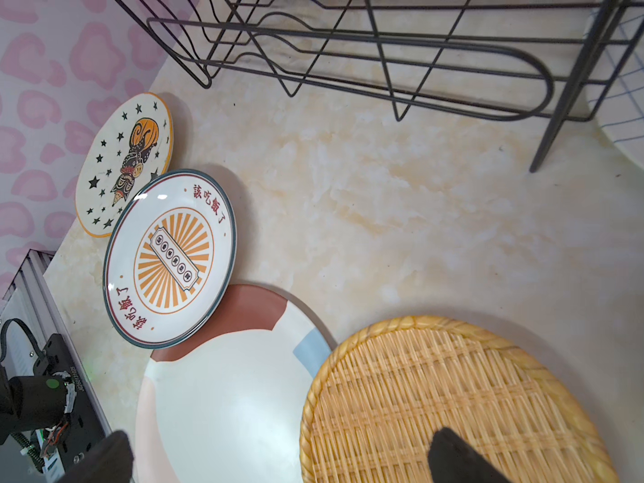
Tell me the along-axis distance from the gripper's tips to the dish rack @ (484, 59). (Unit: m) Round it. 0.24 m
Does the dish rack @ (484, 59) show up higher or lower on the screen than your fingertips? Higher
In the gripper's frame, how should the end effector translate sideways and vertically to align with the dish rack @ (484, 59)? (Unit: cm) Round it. Right: 17 cm and up: 12 cm
